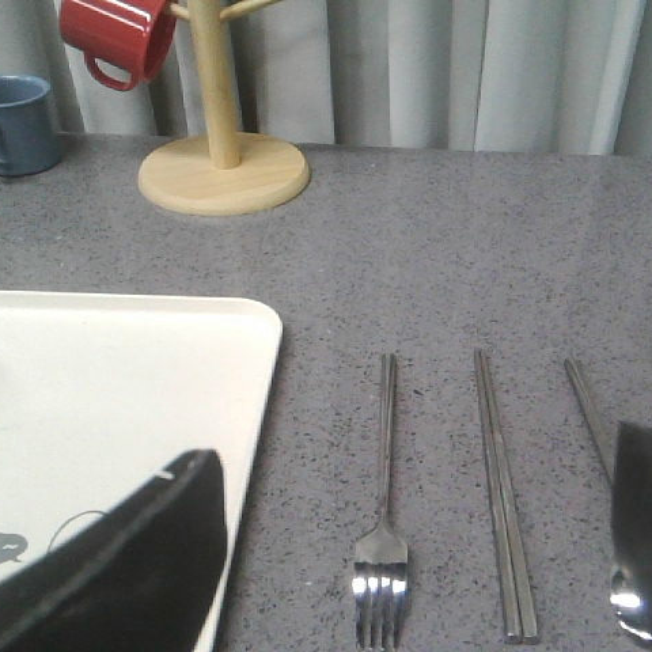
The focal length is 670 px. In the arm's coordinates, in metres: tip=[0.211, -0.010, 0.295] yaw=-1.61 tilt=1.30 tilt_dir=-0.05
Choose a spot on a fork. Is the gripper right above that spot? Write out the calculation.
Fork: at (381, 550)
Where the gripper would land: below the picture
Error right in the picture ≈ -0.018 m
Error up in the picture ≈ 0.107 m
Picture right, in the arm's axes = (cos(yaw), sin(yaw)) = (cos(-1.61), sin(-1.61)) = (-0.039, -0.999)
Picture up, in the arm's axes = (-sin(yaw), cos(yaw)) = (0.999, -0.039)
Move = error right × picture right + error up × picture up = -0.018 × (-0.039, -0.999) + 0.107 × (0.999, -0.039) = (0.108, 0.014) m
Target = tip + move = (0.211, -0.010) + (0.108, 0.014) = (0.319, 0.004) m
Distance to move = √(0.108² + 0.014²) = 0.109 m
Lined up (within 0.02 m)? 0.109 ≥ 0.02, so no
